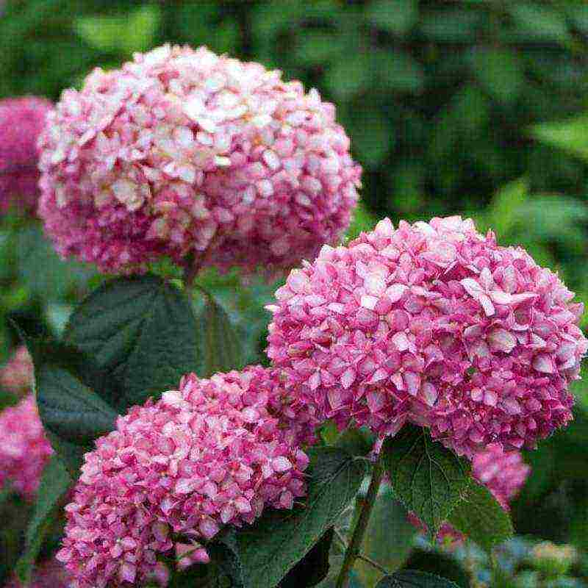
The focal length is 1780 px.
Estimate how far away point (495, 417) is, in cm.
67.3
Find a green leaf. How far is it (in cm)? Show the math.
Pixel: (137, 335)
Edge pixels: (92, 292), (179, 378)
Apparent size = √((179 − 92)² + (378 − 292)²) = 122 px
Actual size ≈ 5.8 cm
Depth = focal length × actual size ÷ apparent size = 1780 × 5.8 ÷ 122 = 84.6 cm
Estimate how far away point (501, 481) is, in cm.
87.8
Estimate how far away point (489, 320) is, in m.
0.669
